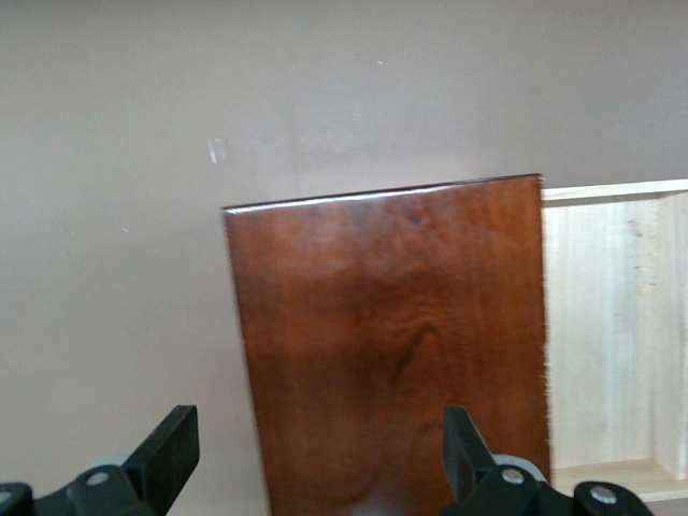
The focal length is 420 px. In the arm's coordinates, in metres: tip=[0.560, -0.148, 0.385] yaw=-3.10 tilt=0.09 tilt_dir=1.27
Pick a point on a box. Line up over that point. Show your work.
Box: at (392, 344)
Where the gripper would land: (341, 299)
Offset right in the picture ≈ 0.042 m
Offset up in the picture ≈ -0.039 m
Picture right, in the arm's axes = (cos(yaw), sin(yaw)) = (cos(-3.10), sin(-3.10)) = (-0.999, -0.042)
Picture up, in the arm's axes = (-sin(yaw), cos(yaw)) = (0.042, -0.999)
Move = offset right · picture right + offset up · picture up = 0.042 · (-0.999, -0.042) + (-0.039) · (0.042, -0.999) = (-0.044, 0.037) m
Goal = tip + move = (0.560, -0.148) + (-0.044, 0.037) = (0.516, -0.111) m
Length of the move = √((-0.044)² + 0.037²) = 0.057 m
Lined up before moving (within 0.02 m)? 0.057 ≥ 0.02, so no
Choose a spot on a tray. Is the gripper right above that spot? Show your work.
Tray: at (613, 333)
Where the gripper would land: (341, 299)
Offset right in the picture ≈ 0.287 m
Offset up in the picture ≈ -0.069 m
Picture right, in the arm's axes = (cos(yaw), sin(yaw)) = (cos(-3.10), sin(-3.10)) = (-0.999, -0.042)
Picture up, in the arm's axes = (-sin(yaw), cos(yaw)) = (0.042, -0.999)
Move = offset right · picture right + offset up · picture up = 0.287 · (-0.999, -0.042) + (-0.069) · (0.042, -0.999) = (-0.290, 0.057) m
Goal = tip + move = (0.560, -0.148) + (-0.290, 0.057) = (0.270, -0.091) m
Length of the move = √((-0.290)² + 0.057²) = 0.296 m
Lined up (within 0.02 m)? 0.296 ≥ 0.02, so no
